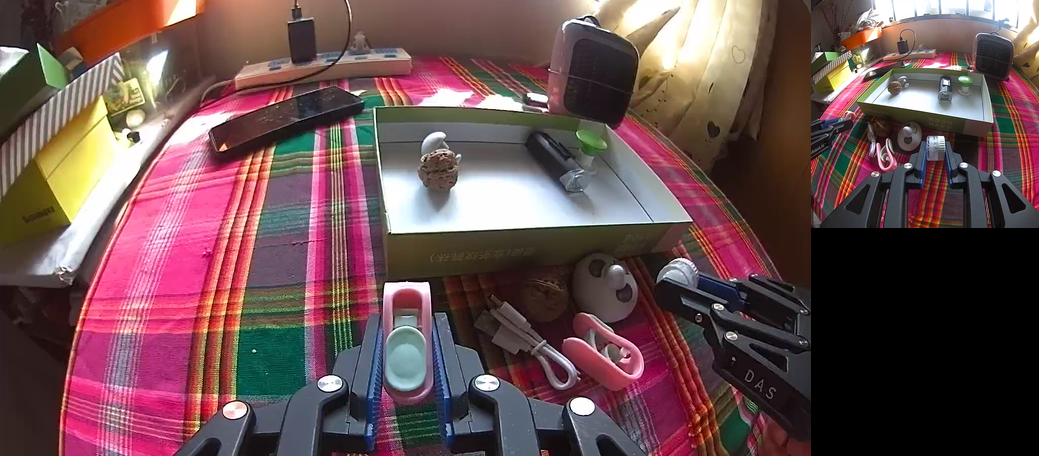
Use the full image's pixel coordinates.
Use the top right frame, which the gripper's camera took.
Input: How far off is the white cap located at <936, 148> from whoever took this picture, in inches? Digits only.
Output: 4.0
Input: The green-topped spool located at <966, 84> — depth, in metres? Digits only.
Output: 0.196
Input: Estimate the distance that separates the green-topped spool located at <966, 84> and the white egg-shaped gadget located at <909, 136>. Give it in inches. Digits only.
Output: 5.7
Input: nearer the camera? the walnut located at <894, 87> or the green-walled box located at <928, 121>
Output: green-walled box
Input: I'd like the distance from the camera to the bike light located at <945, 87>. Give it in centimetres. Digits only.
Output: 20.4
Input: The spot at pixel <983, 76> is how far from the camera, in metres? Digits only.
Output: 0.203
